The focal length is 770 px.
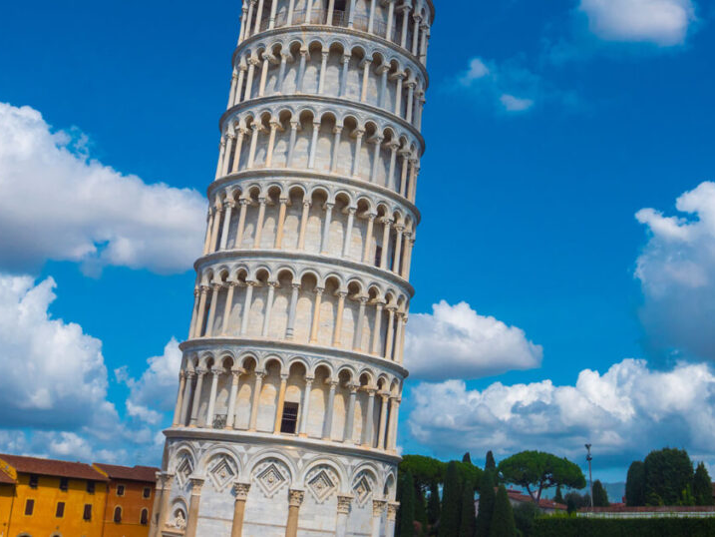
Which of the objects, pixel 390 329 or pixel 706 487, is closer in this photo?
pixel 390 329

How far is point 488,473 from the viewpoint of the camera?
6202 centimetres

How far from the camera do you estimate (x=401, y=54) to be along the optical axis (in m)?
39.7

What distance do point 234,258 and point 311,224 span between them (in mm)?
3894

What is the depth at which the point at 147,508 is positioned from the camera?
67.3m

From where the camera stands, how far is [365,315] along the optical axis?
35.7 meters

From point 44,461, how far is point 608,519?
150 ft

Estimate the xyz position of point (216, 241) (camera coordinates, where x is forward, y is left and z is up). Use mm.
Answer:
(37343, 6836, 1335)

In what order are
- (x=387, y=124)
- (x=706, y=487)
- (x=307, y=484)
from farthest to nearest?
(x=706, y=487), (x=387, y=124), (x=307, y=484)

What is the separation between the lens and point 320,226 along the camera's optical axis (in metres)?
36.0

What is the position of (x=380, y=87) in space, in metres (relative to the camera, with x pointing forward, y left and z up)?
(38.93, -1.16, 9.18)

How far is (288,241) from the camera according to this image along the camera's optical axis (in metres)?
35.8

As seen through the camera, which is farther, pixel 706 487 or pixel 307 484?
pixel 706 487

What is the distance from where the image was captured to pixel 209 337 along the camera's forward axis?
34.4 meters

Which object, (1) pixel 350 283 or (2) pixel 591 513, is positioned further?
(2) pixel 591 513

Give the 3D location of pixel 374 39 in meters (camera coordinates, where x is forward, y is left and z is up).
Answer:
(38.68, -0.85, 11.53)

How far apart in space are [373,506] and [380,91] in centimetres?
2004

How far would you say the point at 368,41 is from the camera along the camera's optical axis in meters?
38.6

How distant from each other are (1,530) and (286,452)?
1479 inches

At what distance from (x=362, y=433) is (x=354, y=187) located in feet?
37.4

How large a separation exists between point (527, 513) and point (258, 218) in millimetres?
52847

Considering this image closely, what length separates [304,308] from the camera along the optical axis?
34.7 meters

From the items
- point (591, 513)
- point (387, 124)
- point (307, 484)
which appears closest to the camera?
point (307, 484)
